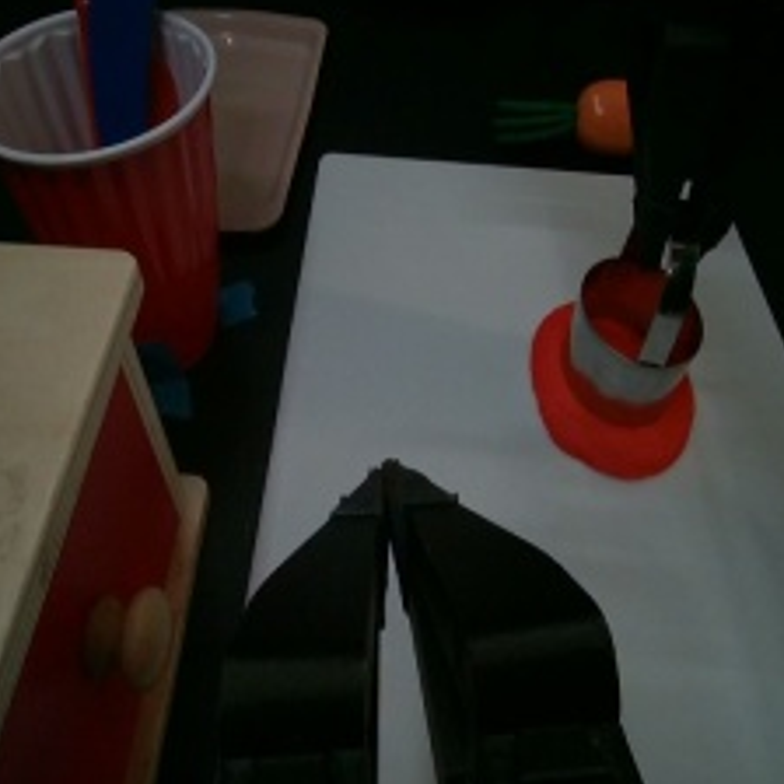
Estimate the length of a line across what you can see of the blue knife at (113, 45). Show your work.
True span ≈ 2.5 cm
Endpoints: (90, 44), (153, 48)
Span in the image = √((153 − 90)² + (48 − 44)²) = 63 px
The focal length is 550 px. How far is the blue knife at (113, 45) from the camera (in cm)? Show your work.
Distance = focal length × true span / span in the image = 550 × 2.5 / 63 = 21.8 cm
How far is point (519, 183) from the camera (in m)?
0.36
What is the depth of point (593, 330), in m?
0.24
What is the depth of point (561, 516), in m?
0.24
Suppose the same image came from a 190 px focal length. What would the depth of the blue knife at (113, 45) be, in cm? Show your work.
Distance = focal length × true span / span in the image = 190 × 2.5 / 63 = 7.5 cm
